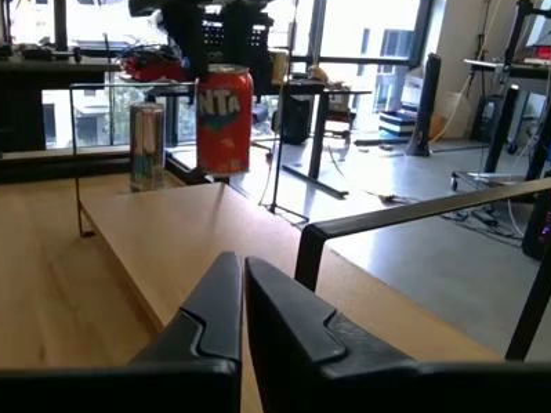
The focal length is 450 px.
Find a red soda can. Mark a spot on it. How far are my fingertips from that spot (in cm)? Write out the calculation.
Where the fingertips would meet: at (253, 273), depth ≈ 10.9 cm
Red soda can: at (224, 91), depth ≈ 49.9 cm
Forward = object depth - fingertip depth = 49.9 - 10.9 = 39.0 cm
Right of the fingertips ≈ 0.6 cm
Down from the fingertips ≈ -13.6 cm
Distance = √(forward² + right² + down²) = √(39.0² + 0.6² + (-13.6)²) = 41.3 cm
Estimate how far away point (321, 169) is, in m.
4.05
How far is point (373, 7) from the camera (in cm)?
474.3
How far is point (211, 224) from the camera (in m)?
0.51
